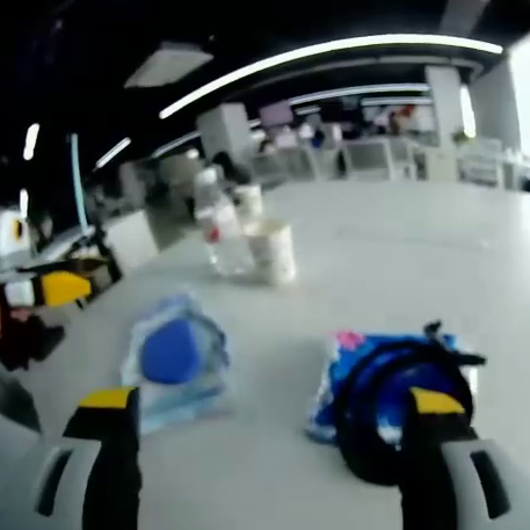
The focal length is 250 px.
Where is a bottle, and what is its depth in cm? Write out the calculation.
Position in the image: (216, 215)
Endpoints: (201, 228), (236, 216)
Size in the image = sqrt((236 - 201)**2 + (228 - 216)**2) = 37 px
Physical size ~ 5.7 cm
Distance = focal length * physical size / size in the image = 250 * 5.7 / 37 = 38.5 cm
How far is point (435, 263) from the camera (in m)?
0.303
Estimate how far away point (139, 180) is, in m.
4.842
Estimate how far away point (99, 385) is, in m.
0.243
